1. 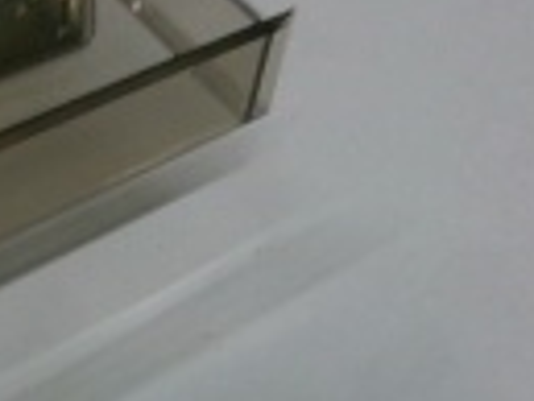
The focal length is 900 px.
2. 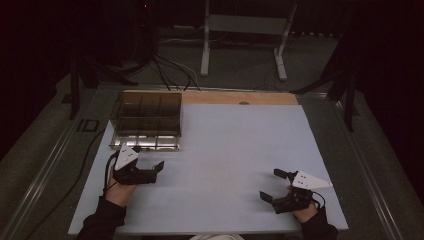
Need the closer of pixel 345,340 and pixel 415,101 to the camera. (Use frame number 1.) Between pixel 345,340 and pixel 415,101, the one more in the foreground is pixel 345,340.
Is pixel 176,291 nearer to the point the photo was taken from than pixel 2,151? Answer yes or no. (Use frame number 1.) no
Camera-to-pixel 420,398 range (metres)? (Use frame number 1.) Pixel 420,398 appears at a camera distance of 0.197 metres.
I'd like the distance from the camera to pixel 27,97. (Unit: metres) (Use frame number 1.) From the lens, pixel 27,97 is about 0.241 metres away.
